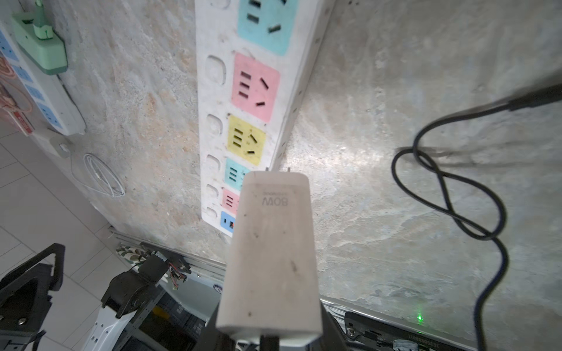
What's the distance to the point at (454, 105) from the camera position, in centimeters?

12.3 centimetres

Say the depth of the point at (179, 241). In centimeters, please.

47.4 centimetres

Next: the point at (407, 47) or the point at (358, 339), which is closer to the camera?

The point at (407, 47)

